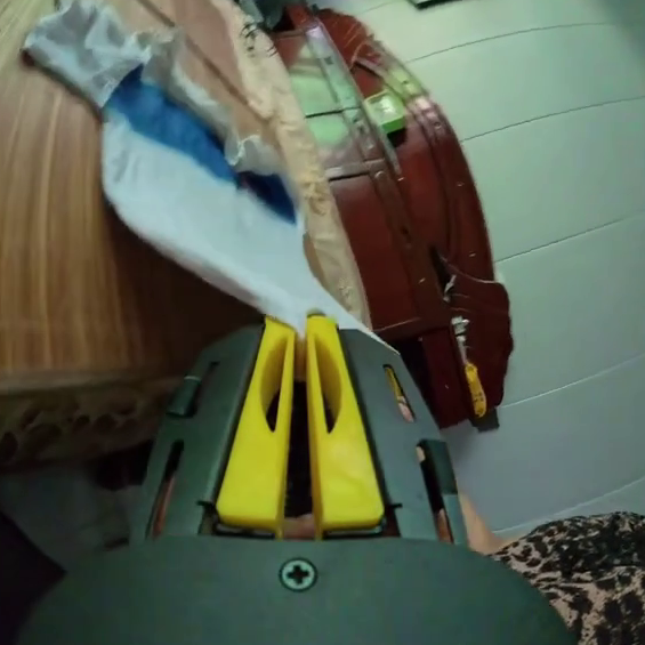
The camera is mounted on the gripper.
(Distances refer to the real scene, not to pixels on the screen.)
The vector from point x=329, y=35 to point x=289, y=67 has a length of 2.1 feet.
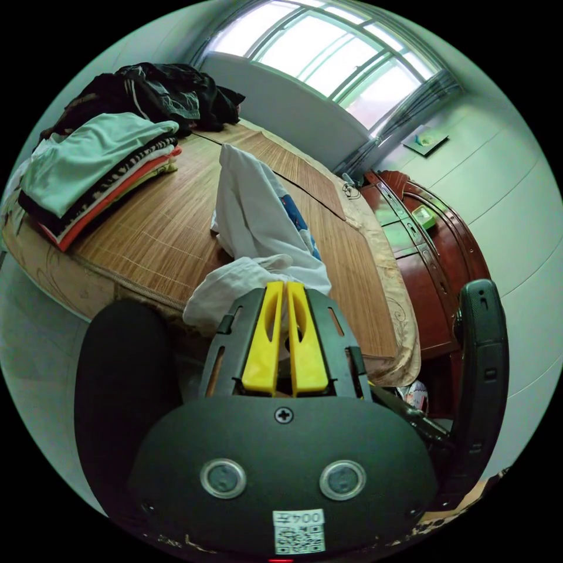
The vector from point x=373, y=271 to point x=152, y=226 has a length of 4.8 feet.
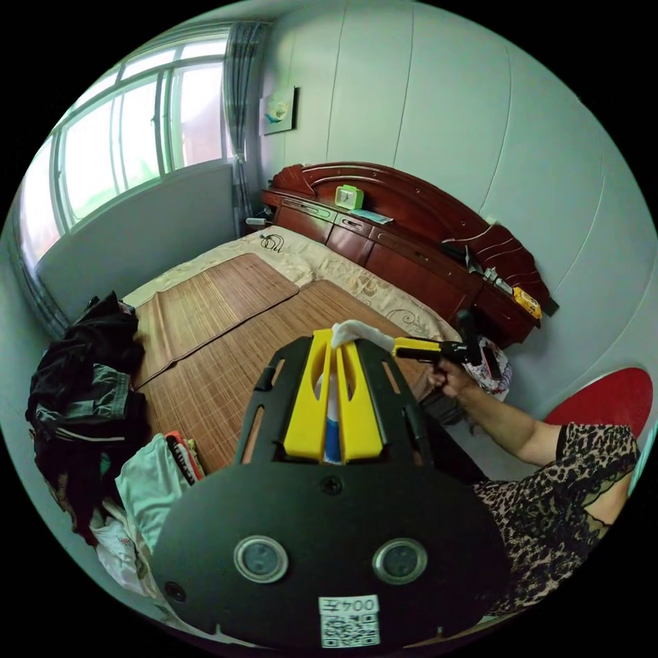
The vector from point x=453, y=285 to point x=412, y=246 has a length of 1.7 feet.
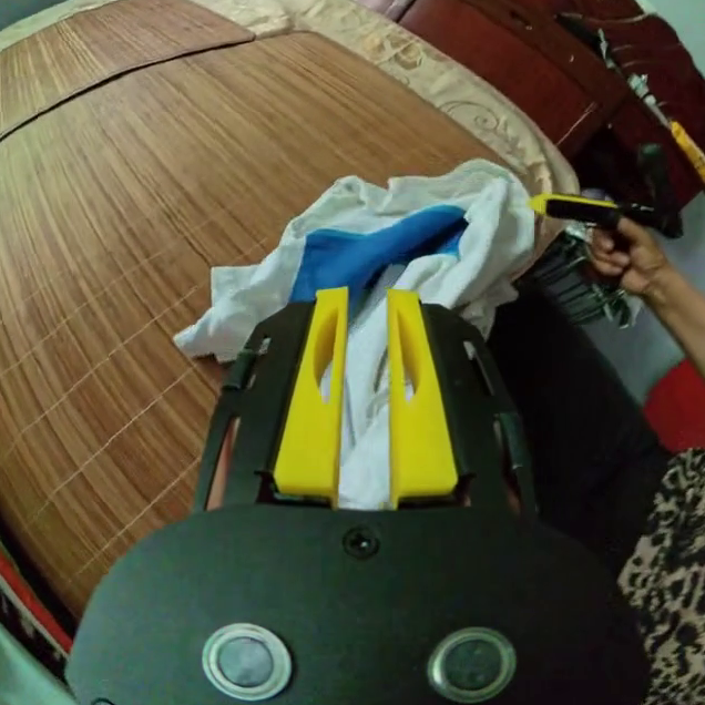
The vector from point x=494, y=147 to point x=116, y=230 has a length of 3.9 feet.
